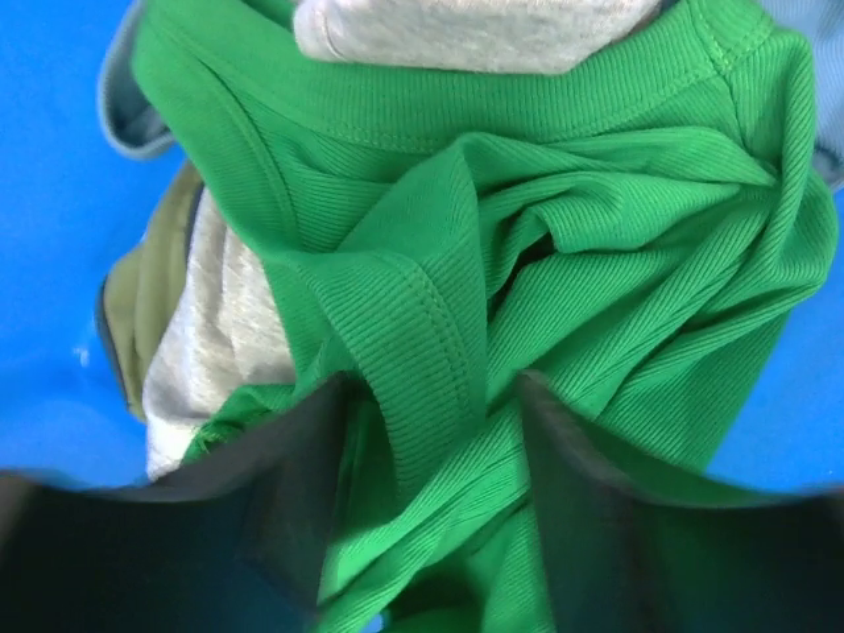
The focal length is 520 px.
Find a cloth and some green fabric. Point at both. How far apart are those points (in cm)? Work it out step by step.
Cloth: at (484, 36), depth ~ 11.6 cm
Green fabric: at (145, 284), depth ~ 22.3 cm
Gap in the image plane ~ 14.5 cm
Depth gap = 22.3 - 11.6 = 10.7 cm
Distance = sqrt(gap in the image plane**2 + depth gap**2) = sqrt(14.5**2 + 10.7**2) = 18.0 cm
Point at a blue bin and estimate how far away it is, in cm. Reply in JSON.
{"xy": [77, 205], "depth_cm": 21.8}
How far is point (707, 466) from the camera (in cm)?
17.6
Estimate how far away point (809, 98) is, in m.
0.15
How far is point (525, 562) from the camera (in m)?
0.20
